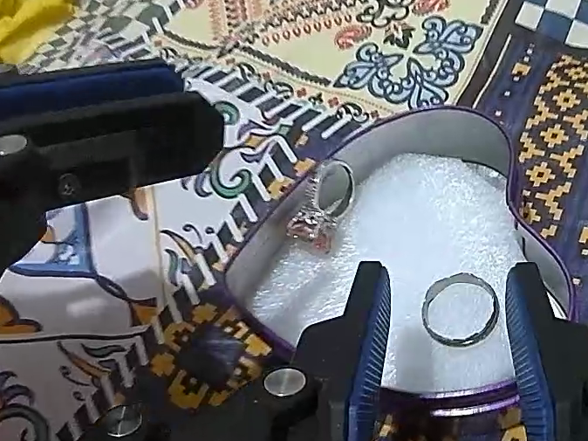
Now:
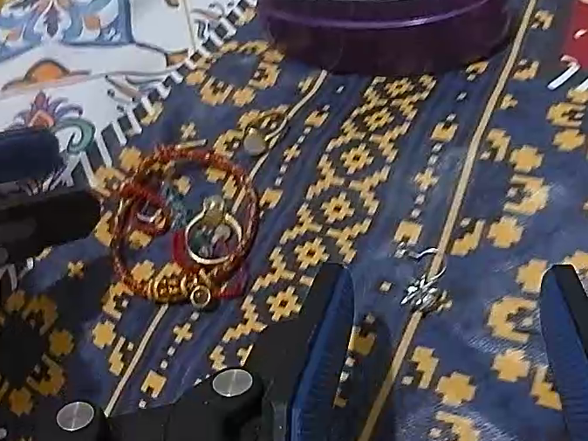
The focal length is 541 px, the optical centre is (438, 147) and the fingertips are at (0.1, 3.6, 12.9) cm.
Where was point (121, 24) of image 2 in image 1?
[80, 240]
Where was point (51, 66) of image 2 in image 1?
out of view
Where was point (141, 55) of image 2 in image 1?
[102, 301]
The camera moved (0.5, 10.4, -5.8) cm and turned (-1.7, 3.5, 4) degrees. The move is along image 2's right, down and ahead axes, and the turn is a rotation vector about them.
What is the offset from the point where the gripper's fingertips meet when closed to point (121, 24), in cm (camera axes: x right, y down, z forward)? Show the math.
In image 1: (80, 240)
Lens distortion: too large to triangulate
Depth ≈ 23.1 cm
Right of the camera ≈ -15.8 cm
Down from the camera ≈ -6.2 cm
From the fingertips = (right, down, depth) − fingertips = (-15.8, -6.2, 23.1) − (0.1, 3.6, 12.9) = (-15.9, -9.8, 10.2) cm
Between the fingers? no
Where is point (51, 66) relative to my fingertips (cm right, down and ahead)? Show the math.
In image 1: out of view, so can't triangulate
Depth ≈ 19.5 cm
Right of the camera ≈ -17.4 cm
Down from the camera ≈ -3.6 cm
From the fingertips = (right, down, depth) − fingertips = (-17.4, -3.6, 19.5) − (0.1, 3.6, 12.9) = (-17.5, -7.2, 6.6) cm
Between the fingers? no
